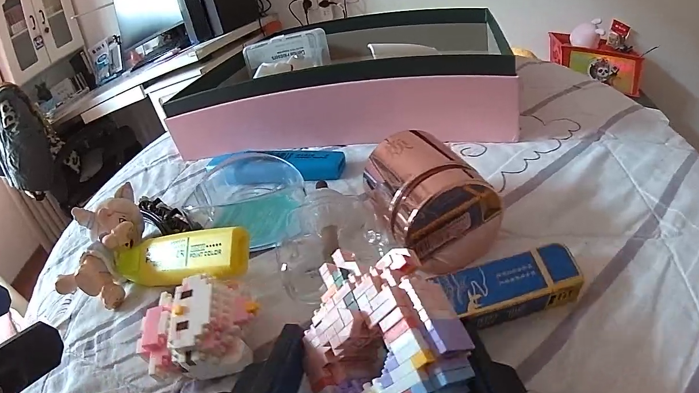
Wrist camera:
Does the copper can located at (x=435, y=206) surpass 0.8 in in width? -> Yes
